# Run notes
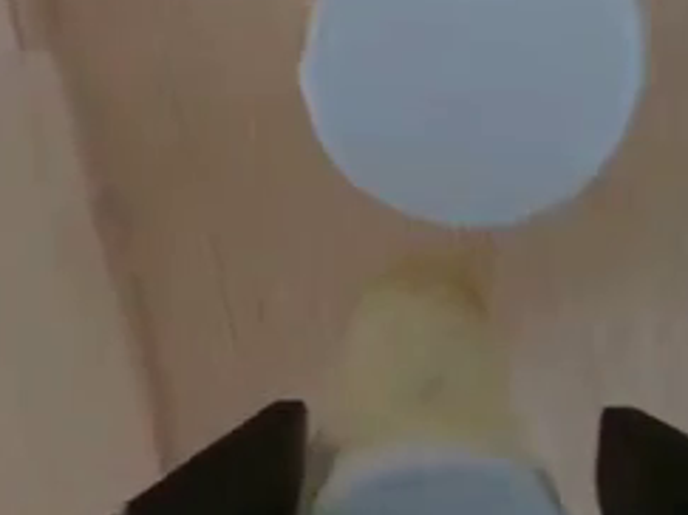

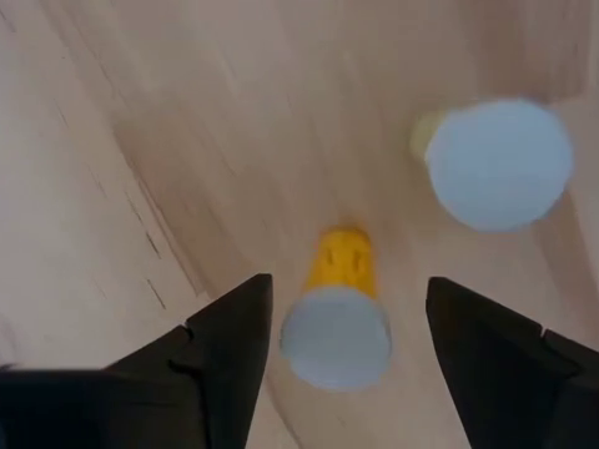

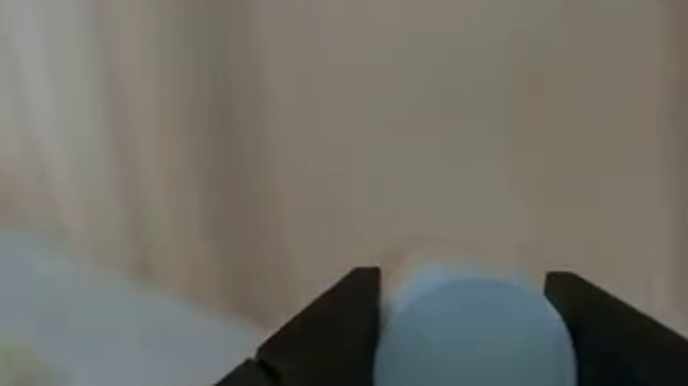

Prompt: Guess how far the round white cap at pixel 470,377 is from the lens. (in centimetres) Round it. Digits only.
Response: 9

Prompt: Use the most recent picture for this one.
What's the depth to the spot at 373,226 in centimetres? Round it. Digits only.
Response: 21

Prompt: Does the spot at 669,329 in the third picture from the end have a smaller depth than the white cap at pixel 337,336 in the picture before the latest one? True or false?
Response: false

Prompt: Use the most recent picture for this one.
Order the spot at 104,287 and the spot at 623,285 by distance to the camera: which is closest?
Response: spot at 623,285

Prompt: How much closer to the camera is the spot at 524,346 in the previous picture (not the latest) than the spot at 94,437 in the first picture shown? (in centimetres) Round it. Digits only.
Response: 8

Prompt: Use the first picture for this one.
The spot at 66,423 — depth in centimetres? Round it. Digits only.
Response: 15

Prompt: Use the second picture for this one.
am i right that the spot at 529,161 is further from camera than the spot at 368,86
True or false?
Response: false

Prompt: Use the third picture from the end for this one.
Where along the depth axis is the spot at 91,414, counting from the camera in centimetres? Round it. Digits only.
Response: 15

